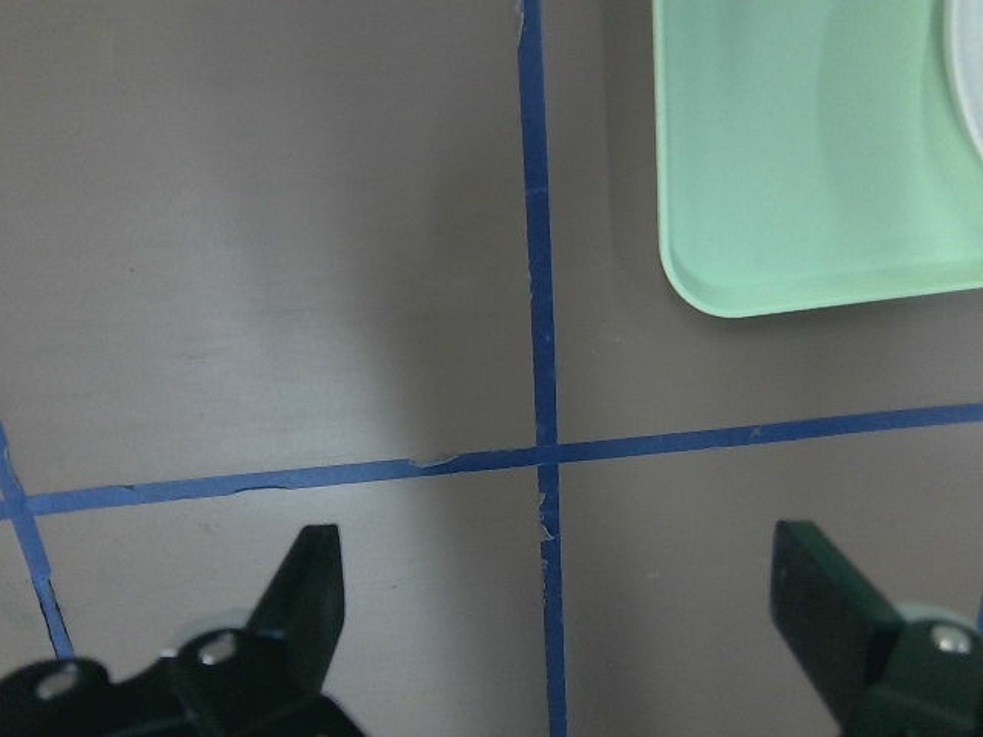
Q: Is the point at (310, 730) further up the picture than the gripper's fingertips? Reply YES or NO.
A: NO.
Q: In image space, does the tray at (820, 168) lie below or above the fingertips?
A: The tray at (820, 168) appears above the fingertips in the image.
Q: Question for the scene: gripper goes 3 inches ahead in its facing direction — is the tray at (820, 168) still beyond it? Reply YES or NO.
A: YES.
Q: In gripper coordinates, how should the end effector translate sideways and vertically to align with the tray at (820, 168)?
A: Move the gripper 11.9 centimeters to the right and 9.0 centimeters up.
